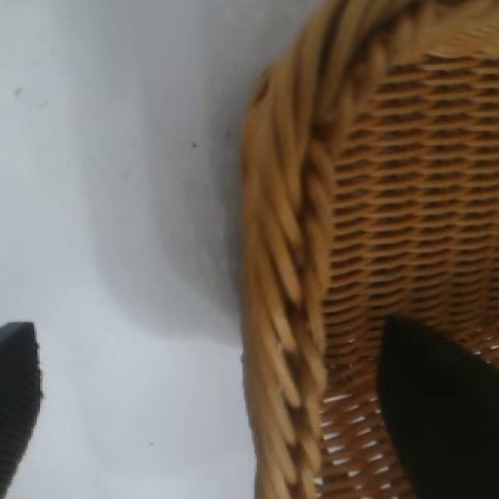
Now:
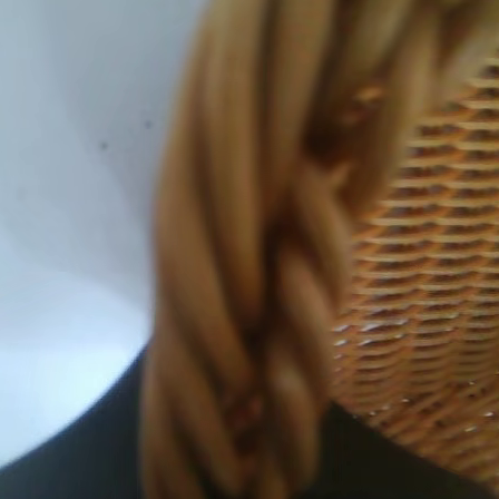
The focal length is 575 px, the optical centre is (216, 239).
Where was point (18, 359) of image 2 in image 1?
[88, 321]
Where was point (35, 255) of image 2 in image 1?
[120, 233]
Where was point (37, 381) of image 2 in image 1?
[98, 343]
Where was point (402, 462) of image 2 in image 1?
on the gripper
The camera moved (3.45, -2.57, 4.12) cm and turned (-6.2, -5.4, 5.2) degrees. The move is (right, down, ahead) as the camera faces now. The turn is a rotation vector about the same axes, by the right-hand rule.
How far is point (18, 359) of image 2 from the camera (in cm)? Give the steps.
Match in image 1: (88, 321)
Lens distortion: small
Without the rotation = (88, 321) rotated by (6.2, 5.4, -5.2) degrees = (150, 266)
Shift in x = 150 - 18 = 132 px
Pixels from centre = 150 - 216 = -66 px
Depth = (focal length * move right - pixels from centre * move ahead) / shift = (575 * 3.45 - (-66) * 4.12) / 132 = (1983.75 - (-271.92)) / 132 = 2255.67 / 132 = 17.1 cm
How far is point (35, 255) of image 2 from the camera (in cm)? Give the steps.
Match in image 1: (120, 233)
Lens distortion: small
Without the rotation = (120, 233) rotated by (6.2, 5.4, -5.2) degrees = (172, 177)
Shift in x = 172 - 35 = 137 px
Pixels from centre = 172 - 216 = -44 px
Depth = (focal length * move right - pixels from centre * move ahead) / shift = (575 * 3.45 - (-44) * 4.12) / 137 = (1983.75 - (-181.28)) / 137 = 2165.03 / 137 = 15.8 cm
